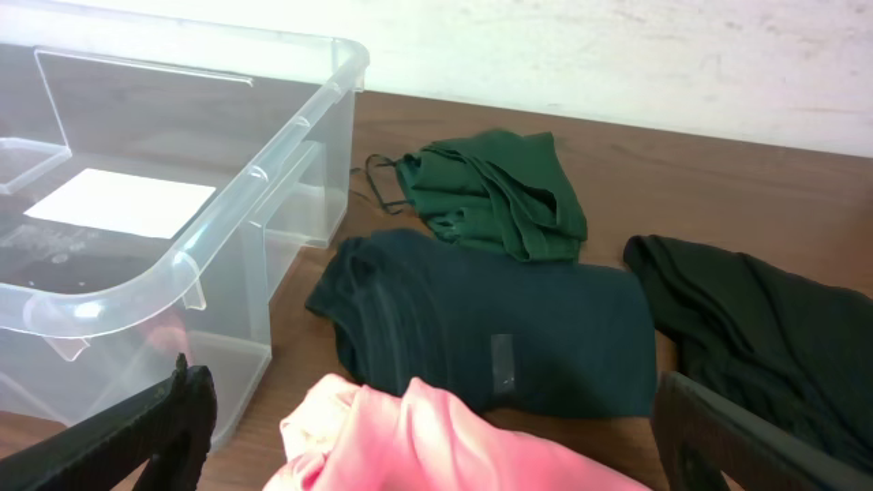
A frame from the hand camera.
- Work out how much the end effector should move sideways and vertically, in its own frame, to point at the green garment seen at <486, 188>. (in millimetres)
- 40 mm to the right; 34 mm down
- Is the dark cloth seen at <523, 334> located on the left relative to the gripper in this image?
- no
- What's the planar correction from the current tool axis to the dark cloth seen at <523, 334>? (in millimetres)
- 52 mm to the right; 86 mm down
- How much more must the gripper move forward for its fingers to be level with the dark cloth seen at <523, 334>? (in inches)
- around 5.7 in
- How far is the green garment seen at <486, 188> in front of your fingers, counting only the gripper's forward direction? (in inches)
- around 10.4 in
